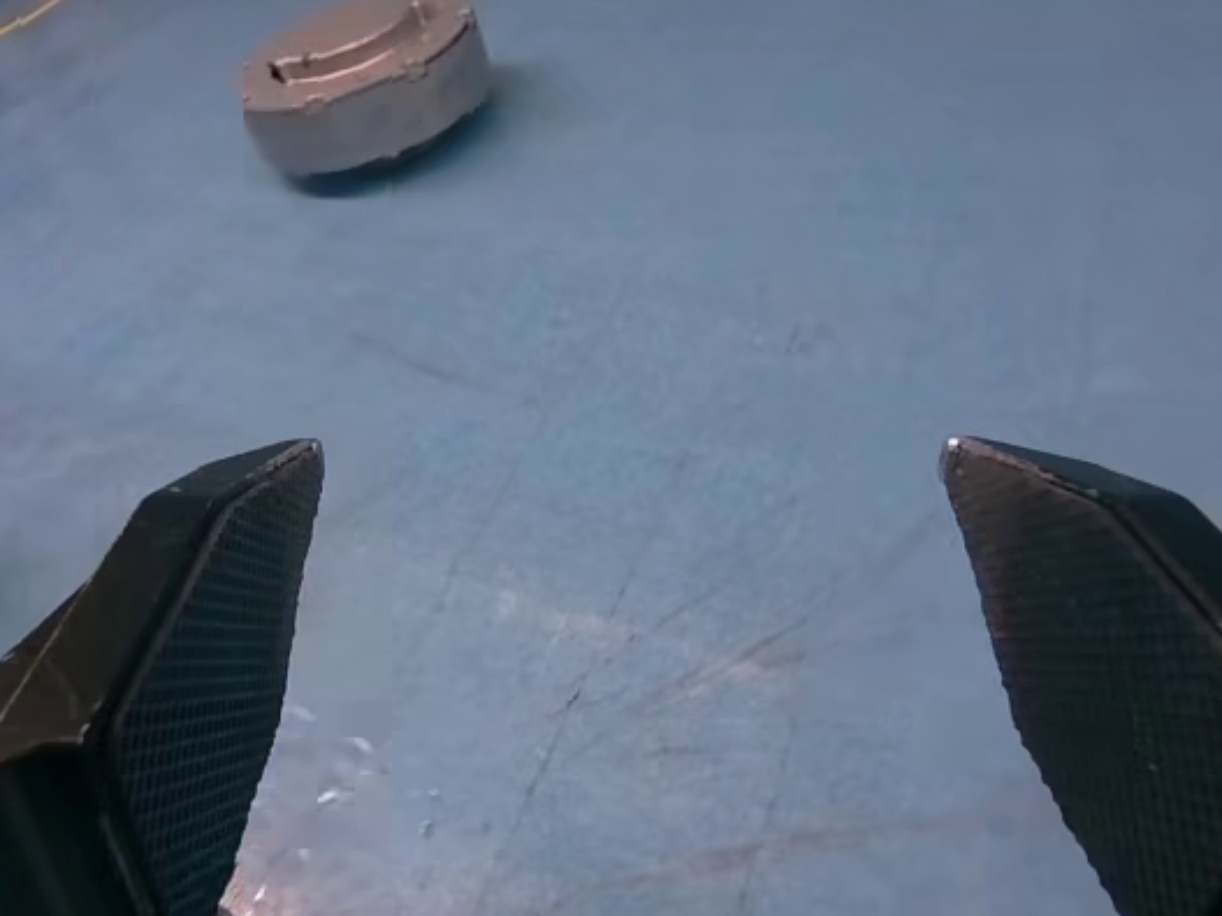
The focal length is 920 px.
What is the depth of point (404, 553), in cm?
21.9
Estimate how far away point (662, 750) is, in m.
0.170
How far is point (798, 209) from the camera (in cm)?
28.9
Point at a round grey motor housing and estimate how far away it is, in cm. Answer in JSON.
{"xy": [351, 89], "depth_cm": 33.2}
